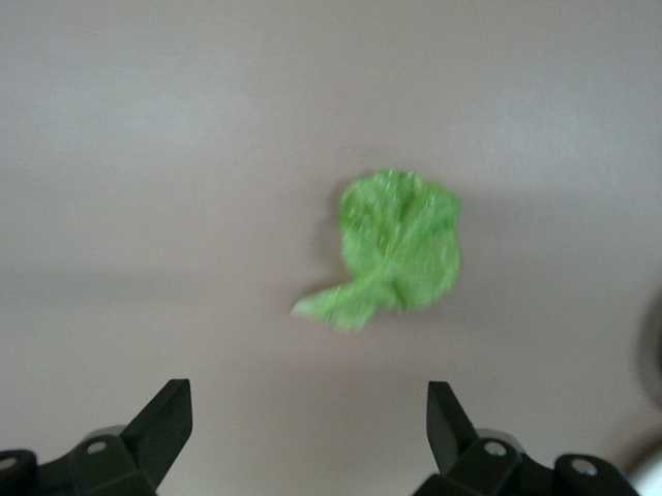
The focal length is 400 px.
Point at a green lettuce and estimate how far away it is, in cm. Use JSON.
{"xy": [398, 249], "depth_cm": 35.6}
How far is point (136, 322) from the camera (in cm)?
36.4
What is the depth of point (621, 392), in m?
0.424
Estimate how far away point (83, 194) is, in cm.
33.4
